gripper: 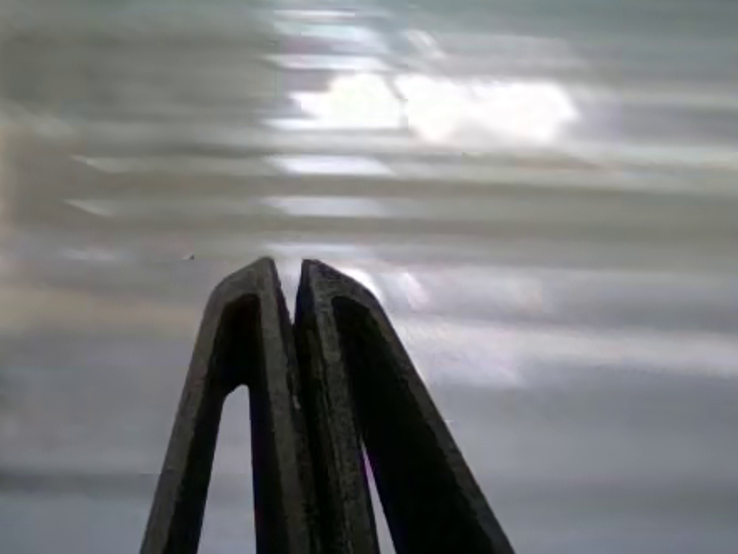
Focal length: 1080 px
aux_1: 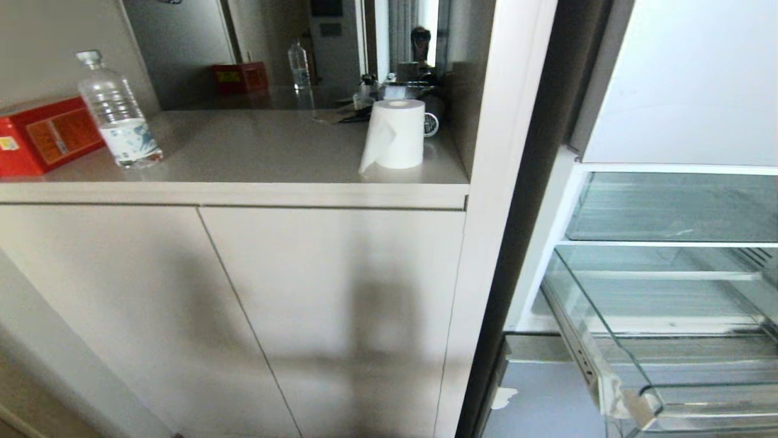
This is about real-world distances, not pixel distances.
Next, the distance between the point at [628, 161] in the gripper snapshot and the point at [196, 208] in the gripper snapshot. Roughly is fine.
about 18 centimeters

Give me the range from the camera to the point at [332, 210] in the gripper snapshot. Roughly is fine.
about 46 centimeters

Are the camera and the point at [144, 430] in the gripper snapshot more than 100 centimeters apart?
no

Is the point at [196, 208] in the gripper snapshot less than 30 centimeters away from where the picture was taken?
no

